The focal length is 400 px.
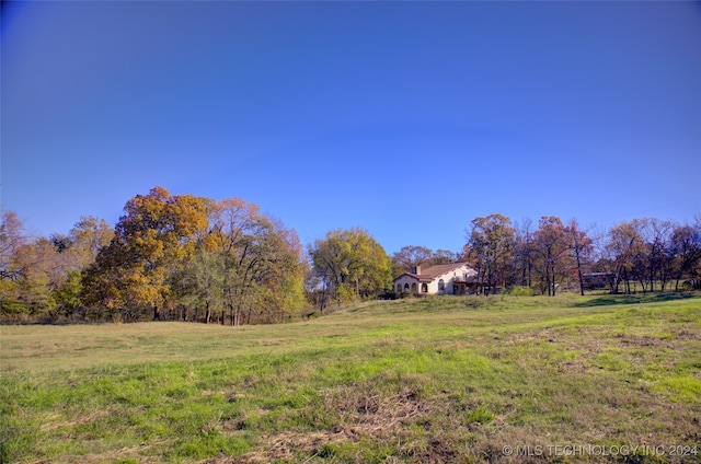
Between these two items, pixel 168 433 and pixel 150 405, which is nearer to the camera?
pixel 168 433

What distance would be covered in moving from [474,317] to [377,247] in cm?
4427

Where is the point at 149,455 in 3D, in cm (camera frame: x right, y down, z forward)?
(-255, 285, 502)

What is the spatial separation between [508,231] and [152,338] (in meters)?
47.7

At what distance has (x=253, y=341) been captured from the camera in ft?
54.4

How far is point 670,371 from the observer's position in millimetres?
7105

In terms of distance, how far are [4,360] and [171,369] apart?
28.6 feet

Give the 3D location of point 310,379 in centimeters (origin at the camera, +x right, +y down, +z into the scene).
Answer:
(-82, 301, 806)

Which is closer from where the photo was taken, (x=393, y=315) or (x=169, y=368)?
(x=169, y=368)

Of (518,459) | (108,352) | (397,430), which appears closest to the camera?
(518,459)

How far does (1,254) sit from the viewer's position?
111 ft

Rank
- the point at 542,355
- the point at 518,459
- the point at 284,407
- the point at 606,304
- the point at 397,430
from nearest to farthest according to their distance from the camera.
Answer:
the point at 518,459 → the point at 397,430 → the point at 284,407 → the point at 542,355 → the point at 606,304

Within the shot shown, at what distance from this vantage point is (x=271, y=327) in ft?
86.9

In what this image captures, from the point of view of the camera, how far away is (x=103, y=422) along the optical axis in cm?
625

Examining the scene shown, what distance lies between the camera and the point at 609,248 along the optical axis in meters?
46.7

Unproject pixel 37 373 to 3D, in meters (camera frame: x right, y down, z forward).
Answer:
(-7.49, 3.40, 9.47)

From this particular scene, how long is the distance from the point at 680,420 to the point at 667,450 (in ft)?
3.33

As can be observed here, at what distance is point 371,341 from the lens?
12820 mm

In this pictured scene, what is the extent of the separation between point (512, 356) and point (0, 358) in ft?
55.9

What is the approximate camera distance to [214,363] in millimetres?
10133

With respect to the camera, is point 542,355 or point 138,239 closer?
point 542,355

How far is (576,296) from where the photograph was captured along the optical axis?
38.8m

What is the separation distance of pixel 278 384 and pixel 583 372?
5.76 meters
